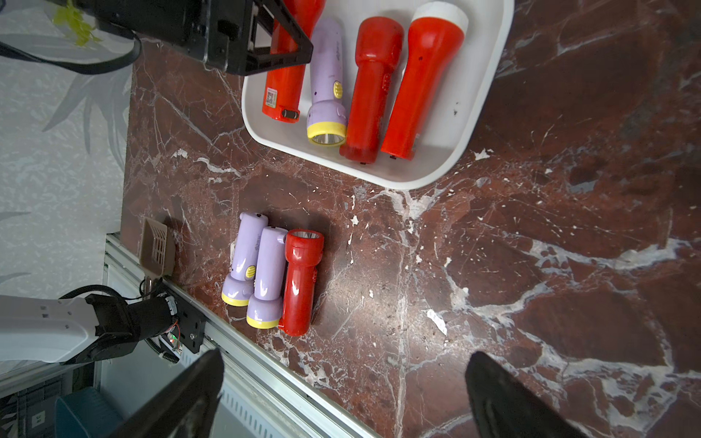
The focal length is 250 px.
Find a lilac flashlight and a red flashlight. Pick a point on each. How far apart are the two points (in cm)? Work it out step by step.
Lilac flashlight: pixel (237, 291), depth ≈ 33.8 cm
Red flashlight: pixel (305, 242), depth ≈ 28.4 cm
Gap across the image ≈ 12.1 cm
Depth gap = 33.8 - 28.4 = 5.4 cm
Straight-line distance = √(gap across the image² + depth gap²) = √(12.1² + 5.4²) = 13.3 cm
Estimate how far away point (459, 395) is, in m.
0.246
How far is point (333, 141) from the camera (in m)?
0.272
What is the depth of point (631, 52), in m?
0.182
